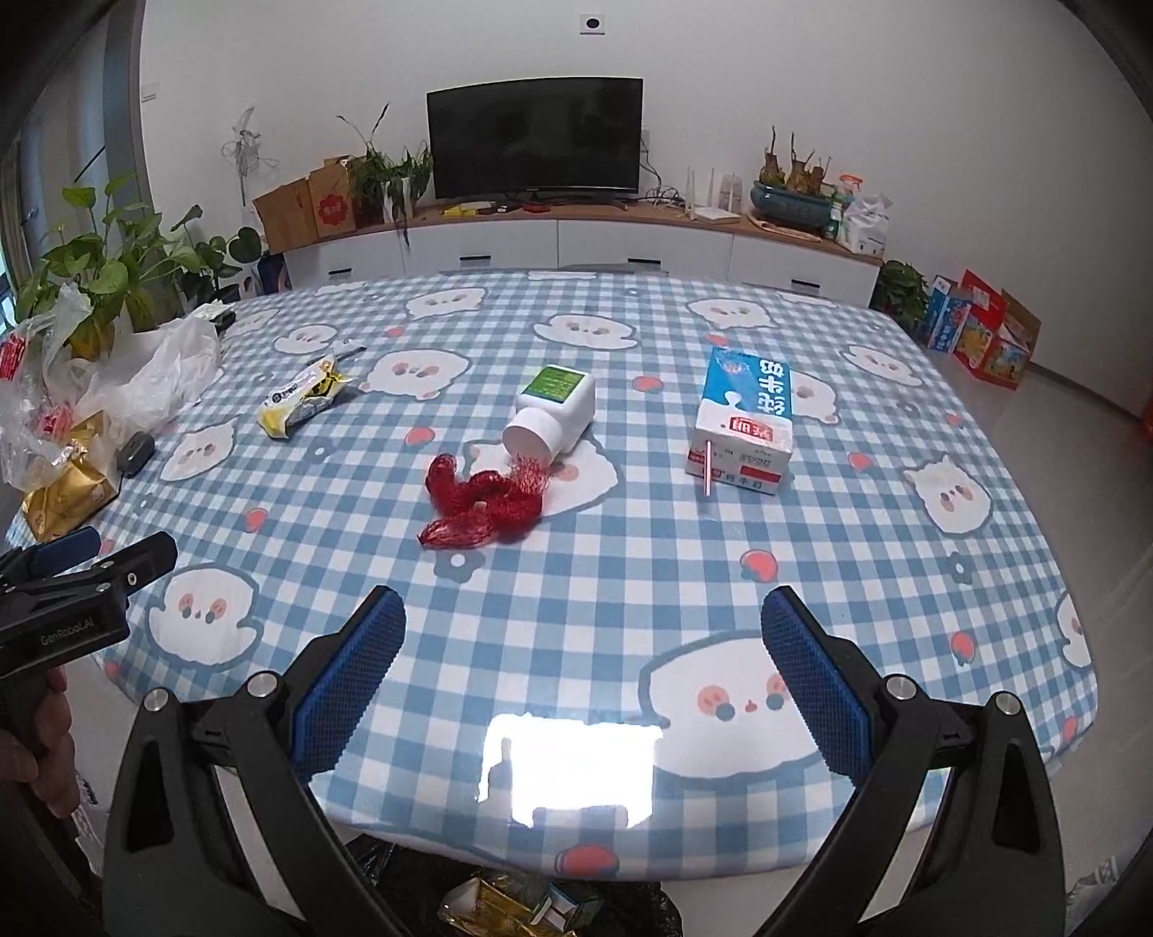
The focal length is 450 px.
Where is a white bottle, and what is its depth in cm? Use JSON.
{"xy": [558, 401], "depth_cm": 28.2}
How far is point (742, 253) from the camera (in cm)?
129.1
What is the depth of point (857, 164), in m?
1.15
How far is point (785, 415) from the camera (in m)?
0.28
